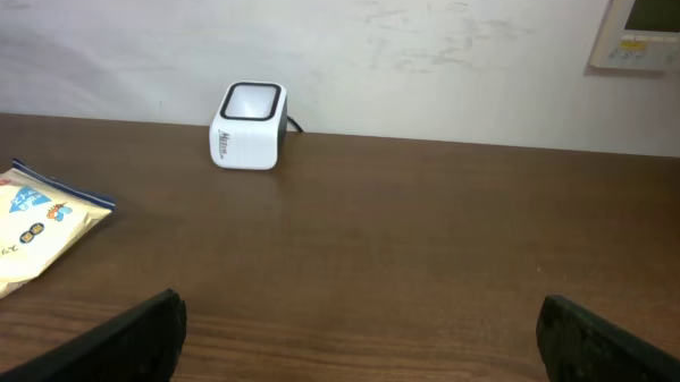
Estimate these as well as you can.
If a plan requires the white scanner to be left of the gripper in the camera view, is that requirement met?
Yes.
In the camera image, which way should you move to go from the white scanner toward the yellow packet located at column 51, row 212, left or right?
Left.
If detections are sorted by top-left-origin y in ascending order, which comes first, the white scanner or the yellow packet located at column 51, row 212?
The white scanner.
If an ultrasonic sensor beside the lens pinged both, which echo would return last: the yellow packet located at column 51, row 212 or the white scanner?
The white scanner.
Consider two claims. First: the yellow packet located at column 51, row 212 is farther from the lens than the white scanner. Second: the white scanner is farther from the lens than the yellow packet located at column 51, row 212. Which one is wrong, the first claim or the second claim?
The first claim.
